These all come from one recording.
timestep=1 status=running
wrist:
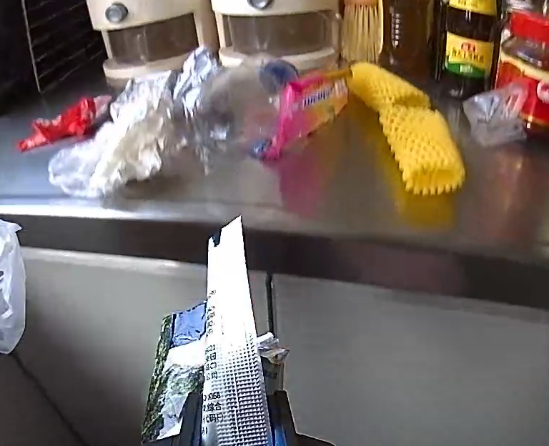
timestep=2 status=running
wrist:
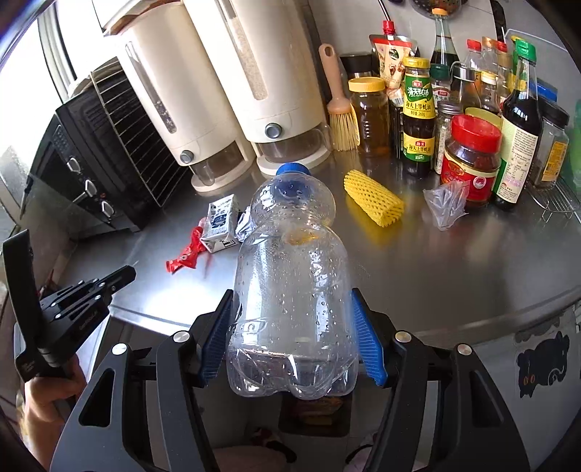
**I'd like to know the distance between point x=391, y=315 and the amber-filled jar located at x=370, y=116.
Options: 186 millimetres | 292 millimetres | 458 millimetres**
292 millimetres

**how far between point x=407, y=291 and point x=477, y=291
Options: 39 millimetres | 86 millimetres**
86 millimetres

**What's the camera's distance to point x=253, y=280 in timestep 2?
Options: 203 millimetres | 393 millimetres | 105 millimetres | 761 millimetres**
105 millimetres

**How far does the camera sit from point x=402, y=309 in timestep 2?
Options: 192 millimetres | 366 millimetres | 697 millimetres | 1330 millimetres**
192 millimetres

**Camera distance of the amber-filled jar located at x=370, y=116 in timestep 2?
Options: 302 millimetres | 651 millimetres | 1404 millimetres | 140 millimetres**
302 millimetres

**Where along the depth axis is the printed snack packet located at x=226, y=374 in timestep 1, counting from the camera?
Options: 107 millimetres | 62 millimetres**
107 millimetres

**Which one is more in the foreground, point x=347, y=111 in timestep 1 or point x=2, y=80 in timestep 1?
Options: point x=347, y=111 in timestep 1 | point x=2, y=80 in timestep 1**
point x=347, y=111 in timestep 1

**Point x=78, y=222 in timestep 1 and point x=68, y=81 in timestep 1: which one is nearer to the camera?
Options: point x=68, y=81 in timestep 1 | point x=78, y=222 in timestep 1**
point x=78, y=222 in timestep 1

